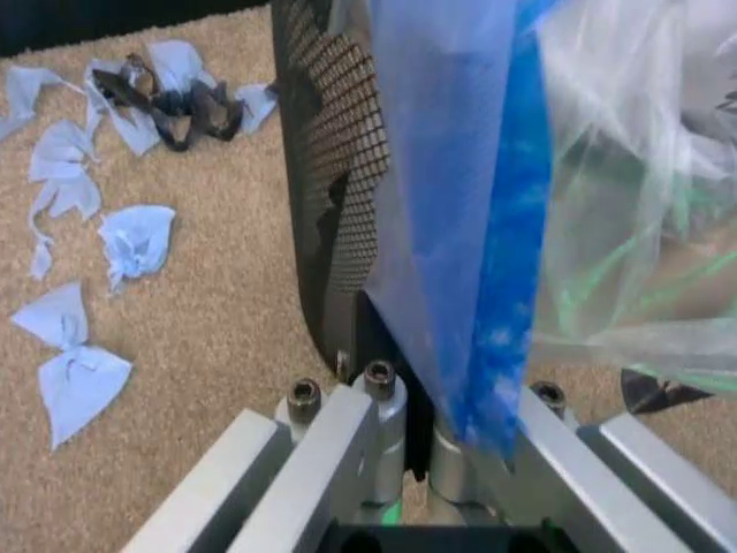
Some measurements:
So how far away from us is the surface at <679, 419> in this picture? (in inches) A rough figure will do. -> 14 inches
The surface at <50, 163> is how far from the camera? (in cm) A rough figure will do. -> 34 centimetres
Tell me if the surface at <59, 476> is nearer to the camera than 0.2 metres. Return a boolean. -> False
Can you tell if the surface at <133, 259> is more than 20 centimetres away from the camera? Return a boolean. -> True
